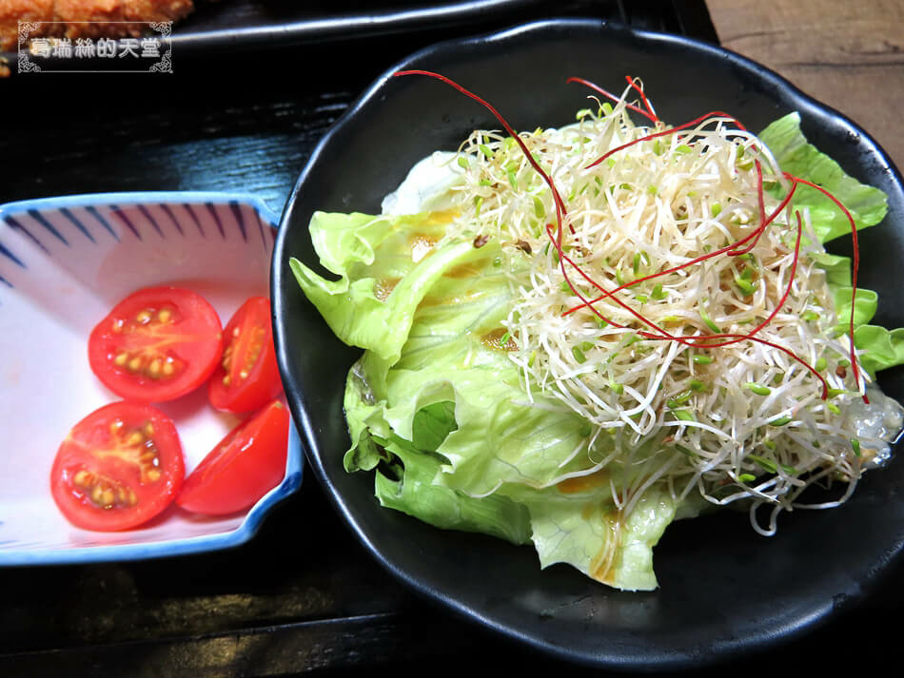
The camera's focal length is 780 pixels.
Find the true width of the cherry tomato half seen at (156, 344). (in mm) Best guess: 27 millimetres.
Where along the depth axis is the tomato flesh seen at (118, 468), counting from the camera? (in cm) I'd say 17.3 centimetres.
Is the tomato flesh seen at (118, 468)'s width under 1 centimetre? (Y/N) N
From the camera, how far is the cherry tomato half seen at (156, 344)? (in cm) Roughly 18.4 centimetres from the viewpoint.
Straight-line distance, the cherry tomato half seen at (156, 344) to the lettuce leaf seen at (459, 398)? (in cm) Straight line: 8.5 centimetres.
